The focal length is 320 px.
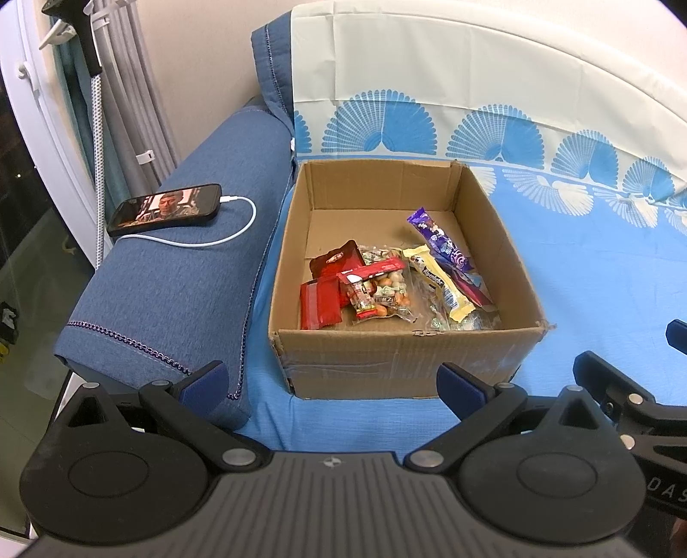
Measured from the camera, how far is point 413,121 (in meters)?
0.656

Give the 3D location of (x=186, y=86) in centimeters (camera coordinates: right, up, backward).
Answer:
(-47.1, 63.6, -78.4)

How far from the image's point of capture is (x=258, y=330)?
0.429 metres

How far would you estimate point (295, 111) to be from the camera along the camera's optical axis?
0.644 metres

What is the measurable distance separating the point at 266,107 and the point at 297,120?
90mm

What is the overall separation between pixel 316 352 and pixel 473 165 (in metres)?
0.647

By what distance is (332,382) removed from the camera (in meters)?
0.341

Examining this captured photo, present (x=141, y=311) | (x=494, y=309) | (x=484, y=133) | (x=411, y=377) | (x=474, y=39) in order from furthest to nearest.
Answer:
(x=484, y=133) > (x=474, y=39) > (x=494, y=309) > (x=411, y=377) > (x=141, y=311)

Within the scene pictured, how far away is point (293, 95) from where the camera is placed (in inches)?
24.48

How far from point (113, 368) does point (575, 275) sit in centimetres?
69.8

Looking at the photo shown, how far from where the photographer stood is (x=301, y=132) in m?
0.676

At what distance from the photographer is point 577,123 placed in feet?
1.883

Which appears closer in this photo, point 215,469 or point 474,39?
point 215,469

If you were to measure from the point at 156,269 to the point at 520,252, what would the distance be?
578mm

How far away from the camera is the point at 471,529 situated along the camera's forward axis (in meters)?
0.038

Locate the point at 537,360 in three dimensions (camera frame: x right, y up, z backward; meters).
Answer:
(0.285, -0.104, -0.376)

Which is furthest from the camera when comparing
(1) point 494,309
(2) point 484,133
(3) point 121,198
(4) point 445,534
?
(3) point 121,198

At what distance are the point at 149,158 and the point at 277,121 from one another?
35.8cm

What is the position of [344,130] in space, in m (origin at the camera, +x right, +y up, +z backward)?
(0.021, 0.365, -0.682)

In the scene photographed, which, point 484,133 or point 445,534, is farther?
point 484,133

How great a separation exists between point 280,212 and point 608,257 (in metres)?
0.690

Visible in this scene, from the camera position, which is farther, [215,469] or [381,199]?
[381,199]

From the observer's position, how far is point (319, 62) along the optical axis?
582 mm
